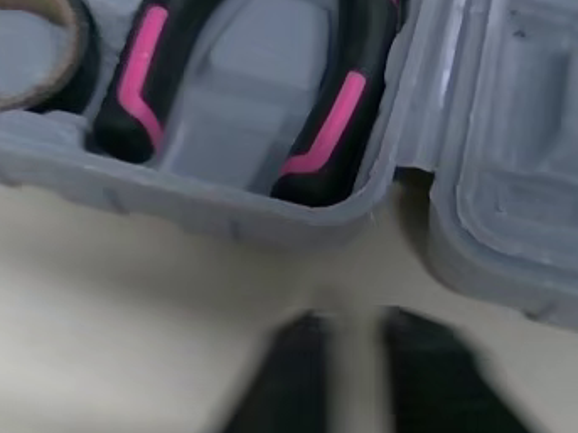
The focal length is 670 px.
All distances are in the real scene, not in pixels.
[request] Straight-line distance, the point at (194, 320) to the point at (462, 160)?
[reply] 2.5 inches
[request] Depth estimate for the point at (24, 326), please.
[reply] 5.2 inches
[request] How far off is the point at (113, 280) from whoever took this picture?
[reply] 5.4 inches
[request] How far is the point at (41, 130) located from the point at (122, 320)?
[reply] 1.7 inches
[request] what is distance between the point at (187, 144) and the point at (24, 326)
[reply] 2.0 inches
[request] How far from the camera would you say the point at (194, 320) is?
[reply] 5.3 inches
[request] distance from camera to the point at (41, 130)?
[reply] 5.4 inches
